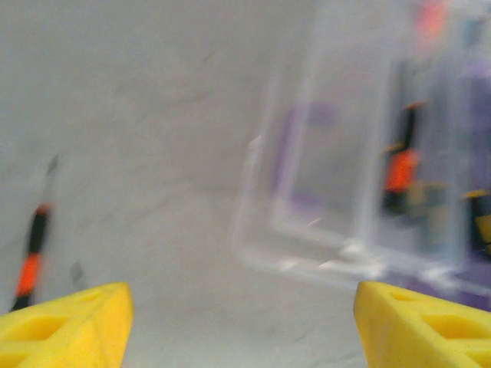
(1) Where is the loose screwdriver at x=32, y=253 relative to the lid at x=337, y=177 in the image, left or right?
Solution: left
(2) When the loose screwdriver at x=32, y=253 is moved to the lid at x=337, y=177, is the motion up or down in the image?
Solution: up
